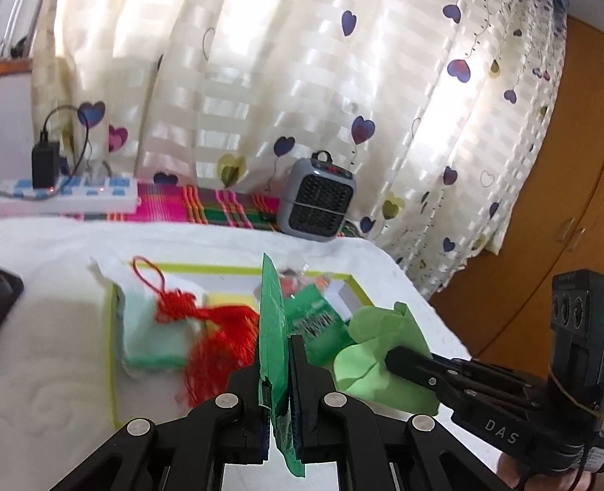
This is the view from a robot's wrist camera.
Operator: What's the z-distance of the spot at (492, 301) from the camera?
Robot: Approx. 88.4 cm
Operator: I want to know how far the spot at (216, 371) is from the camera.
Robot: Approx. 18.9 cm
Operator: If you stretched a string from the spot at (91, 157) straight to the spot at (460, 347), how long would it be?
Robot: Approx. 67.9 cm
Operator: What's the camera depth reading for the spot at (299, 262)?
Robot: Approx. 41.3 cm
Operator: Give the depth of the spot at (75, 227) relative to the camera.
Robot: Approx. 26.8 cm
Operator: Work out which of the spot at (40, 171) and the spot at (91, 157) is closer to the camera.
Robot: The spot at (40, 171)
